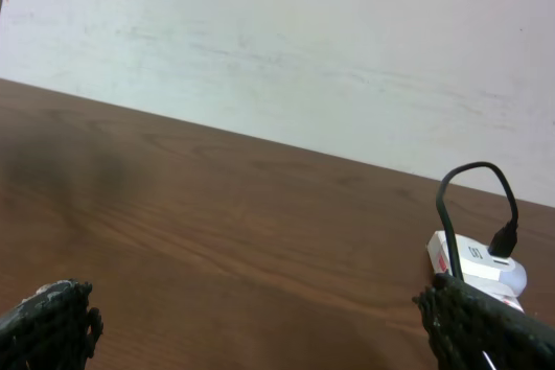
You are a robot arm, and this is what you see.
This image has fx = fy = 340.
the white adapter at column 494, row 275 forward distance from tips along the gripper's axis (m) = 0.18
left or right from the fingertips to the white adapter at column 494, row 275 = right
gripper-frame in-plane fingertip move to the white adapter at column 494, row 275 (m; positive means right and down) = [0.22, 0.13]
